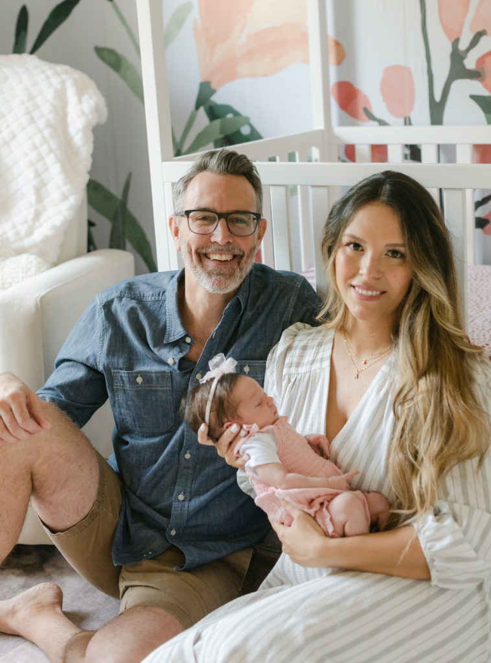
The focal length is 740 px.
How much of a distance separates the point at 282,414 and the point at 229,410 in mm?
184

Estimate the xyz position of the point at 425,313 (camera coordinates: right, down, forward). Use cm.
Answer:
(32, -3, 134)

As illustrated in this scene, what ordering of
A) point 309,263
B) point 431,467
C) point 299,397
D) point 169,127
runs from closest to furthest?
point 431,467
point 299,397
point 169,127
point 309,263

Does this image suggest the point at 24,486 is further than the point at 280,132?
No

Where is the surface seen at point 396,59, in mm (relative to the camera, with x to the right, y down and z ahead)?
(522, -944, 2566)

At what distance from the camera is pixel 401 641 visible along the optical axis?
1.14 meters

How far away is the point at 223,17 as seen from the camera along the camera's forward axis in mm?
2789

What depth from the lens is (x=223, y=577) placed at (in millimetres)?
1596

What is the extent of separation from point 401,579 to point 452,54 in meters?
1.88

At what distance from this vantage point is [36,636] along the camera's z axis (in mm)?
1639

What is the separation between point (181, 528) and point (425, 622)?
0.60 m

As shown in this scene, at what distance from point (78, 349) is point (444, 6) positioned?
66.7 inches

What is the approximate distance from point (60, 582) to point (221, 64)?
1.95m

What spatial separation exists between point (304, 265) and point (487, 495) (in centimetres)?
139

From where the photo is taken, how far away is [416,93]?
8.37 feet

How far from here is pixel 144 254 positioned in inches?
122

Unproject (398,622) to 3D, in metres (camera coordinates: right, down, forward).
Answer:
(0.24, 0.45, 1.15)

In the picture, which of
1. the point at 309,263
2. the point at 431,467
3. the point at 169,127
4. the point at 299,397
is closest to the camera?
the point at 431,467

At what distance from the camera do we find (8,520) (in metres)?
1.49

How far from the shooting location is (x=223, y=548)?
1597 millimetres

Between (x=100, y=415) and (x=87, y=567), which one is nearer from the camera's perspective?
(x=87, y=567)

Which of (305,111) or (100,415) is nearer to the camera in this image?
(100,415)

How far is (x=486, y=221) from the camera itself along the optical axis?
2500 mm
